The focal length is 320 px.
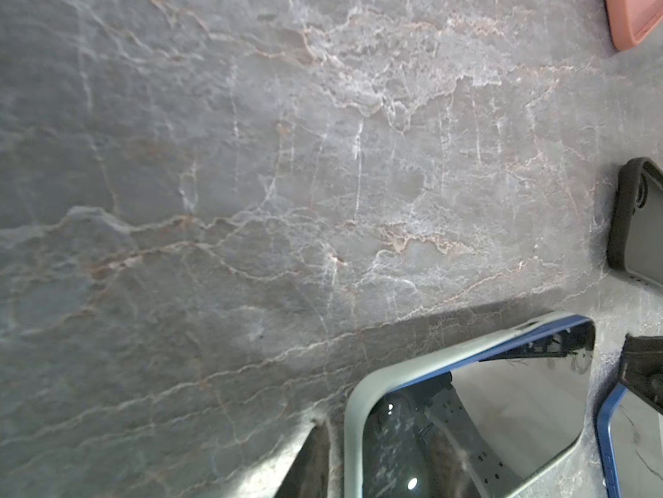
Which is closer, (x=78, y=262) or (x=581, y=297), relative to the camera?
(x=78, y=262)

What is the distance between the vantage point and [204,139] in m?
0.095

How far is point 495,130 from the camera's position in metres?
0.142

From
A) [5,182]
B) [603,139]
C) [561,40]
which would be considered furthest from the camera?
[603,139]

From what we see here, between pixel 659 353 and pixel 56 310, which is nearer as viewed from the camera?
pixel 56 310

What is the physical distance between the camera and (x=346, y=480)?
105 mm

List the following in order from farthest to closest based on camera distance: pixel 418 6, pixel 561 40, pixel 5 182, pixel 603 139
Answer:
pixel 603 139, pixel 561 40, pixel 418 6, pixel 5 182

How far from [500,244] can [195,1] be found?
0.141 metres

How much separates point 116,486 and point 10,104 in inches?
3.39

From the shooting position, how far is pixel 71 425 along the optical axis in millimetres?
85

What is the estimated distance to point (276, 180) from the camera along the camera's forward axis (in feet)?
0.338

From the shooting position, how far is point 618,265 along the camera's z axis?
185 mm

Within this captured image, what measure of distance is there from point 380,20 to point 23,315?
13.0 cm

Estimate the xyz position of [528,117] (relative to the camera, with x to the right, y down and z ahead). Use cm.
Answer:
(10.1, -6.3, 15.2)

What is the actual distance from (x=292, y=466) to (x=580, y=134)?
0.216m

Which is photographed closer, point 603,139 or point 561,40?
point 561,40

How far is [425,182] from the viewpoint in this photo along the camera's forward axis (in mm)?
126

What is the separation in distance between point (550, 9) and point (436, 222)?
0.443 feet

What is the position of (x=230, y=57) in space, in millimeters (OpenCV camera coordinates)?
(-27, -51, 98)

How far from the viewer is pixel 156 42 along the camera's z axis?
0.298 ft

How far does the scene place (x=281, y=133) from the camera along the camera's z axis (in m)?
0.103

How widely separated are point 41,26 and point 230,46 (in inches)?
1.54

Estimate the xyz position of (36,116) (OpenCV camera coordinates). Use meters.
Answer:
(-0.064, -0.027, 0.082)
